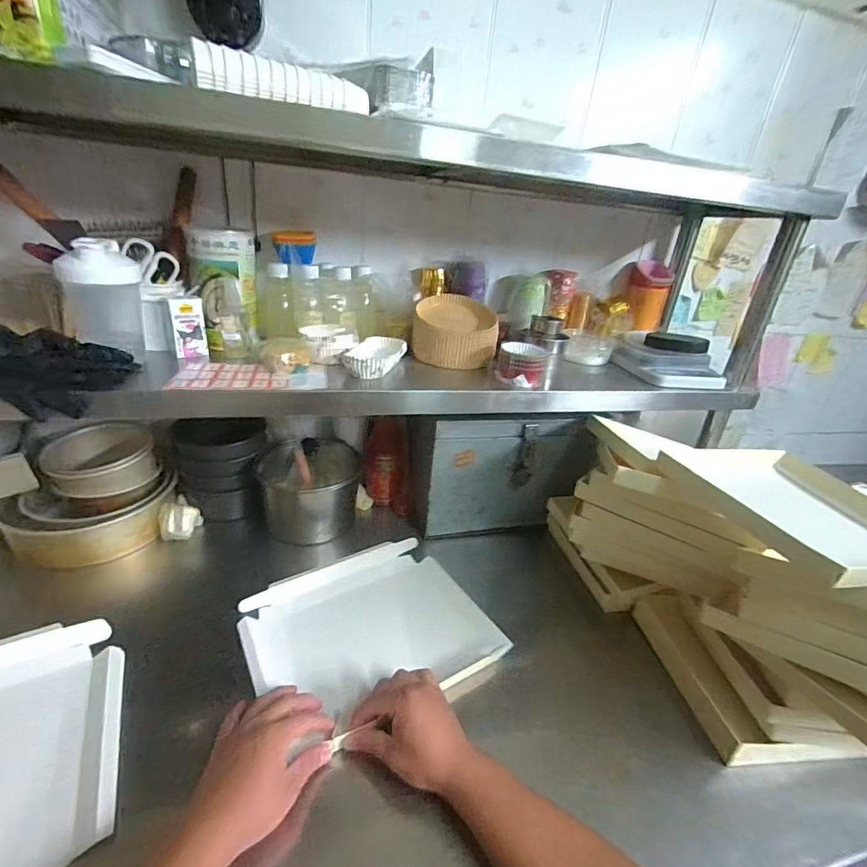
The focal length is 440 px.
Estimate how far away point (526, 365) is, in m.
0.705
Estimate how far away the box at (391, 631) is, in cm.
65.1
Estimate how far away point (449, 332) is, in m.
0.745
